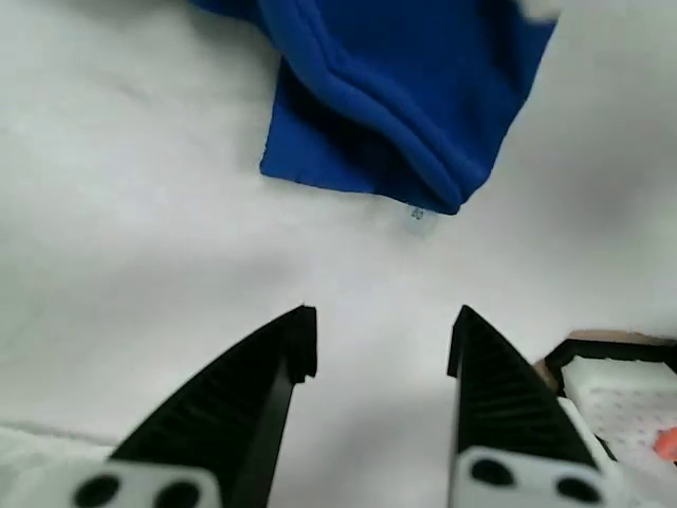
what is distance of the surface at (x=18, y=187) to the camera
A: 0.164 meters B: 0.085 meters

A: 0.164 meters

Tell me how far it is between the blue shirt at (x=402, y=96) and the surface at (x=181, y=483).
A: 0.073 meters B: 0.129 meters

B: 0.129 meters

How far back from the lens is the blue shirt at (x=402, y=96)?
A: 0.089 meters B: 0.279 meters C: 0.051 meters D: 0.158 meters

D: 0.158 meters

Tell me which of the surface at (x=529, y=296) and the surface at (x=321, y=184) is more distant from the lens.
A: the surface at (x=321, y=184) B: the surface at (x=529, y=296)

B: the surface at (x=529, y=296)

